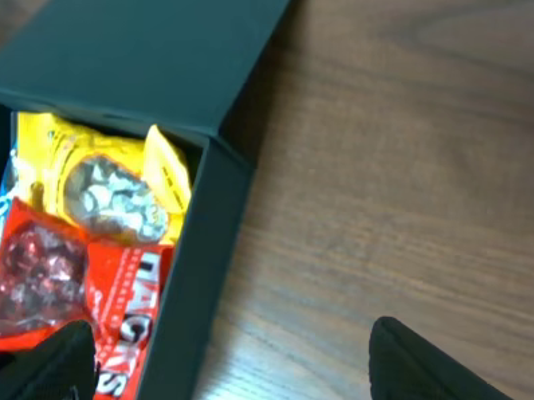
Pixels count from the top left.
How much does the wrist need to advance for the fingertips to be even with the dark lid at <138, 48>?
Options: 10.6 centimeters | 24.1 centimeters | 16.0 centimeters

24.1 centimeters

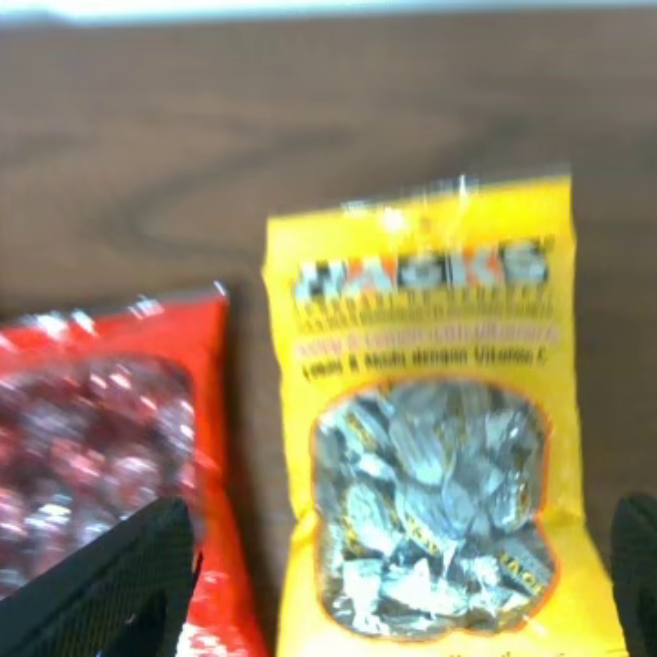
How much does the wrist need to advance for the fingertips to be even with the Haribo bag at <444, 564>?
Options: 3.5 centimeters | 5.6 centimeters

5.6 centimeters

